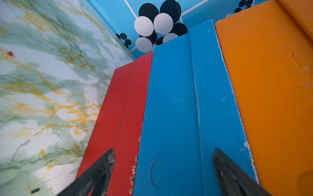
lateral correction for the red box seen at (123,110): Left by 7 centimeters
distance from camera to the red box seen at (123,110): 20 centimeters
